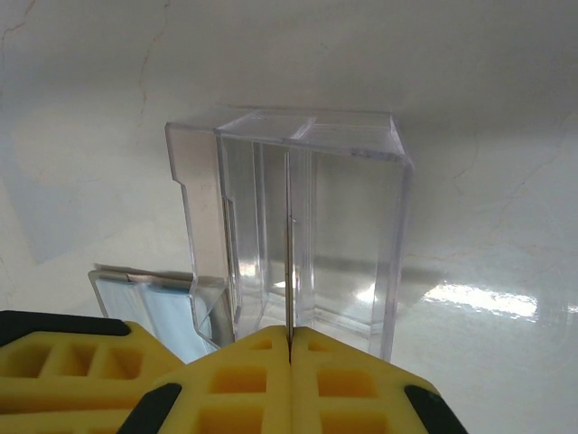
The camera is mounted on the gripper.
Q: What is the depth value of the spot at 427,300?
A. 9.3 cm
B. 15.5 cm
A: B. 15.5 cm
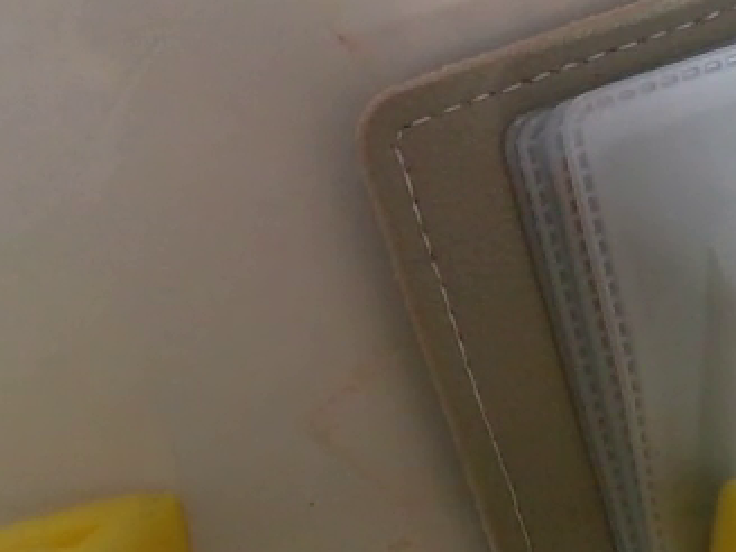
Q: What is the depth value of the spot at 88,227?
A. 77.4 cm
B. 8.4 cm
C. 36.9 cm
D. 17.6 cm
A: B. 8.4 cm
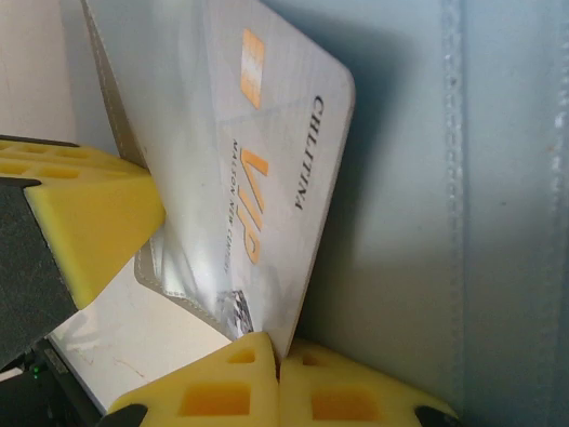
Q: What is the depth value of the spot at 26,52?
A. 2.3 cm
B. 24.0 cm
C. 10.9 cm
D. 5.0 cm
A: B. 24.0 cm
